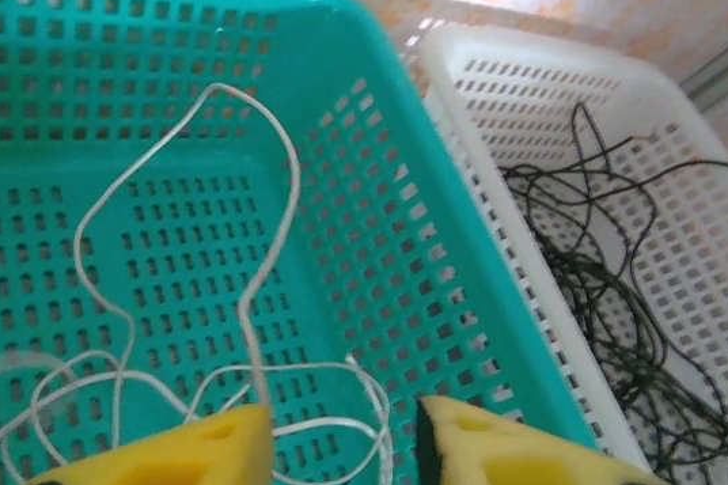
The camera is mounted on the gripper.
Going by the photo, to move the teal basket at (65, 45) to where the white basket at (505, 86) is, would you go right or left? right
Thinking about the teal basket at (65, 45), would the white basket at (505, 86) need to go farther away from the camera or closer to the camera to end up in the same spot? closer
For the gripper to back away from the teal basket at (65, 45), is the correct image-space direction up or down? down
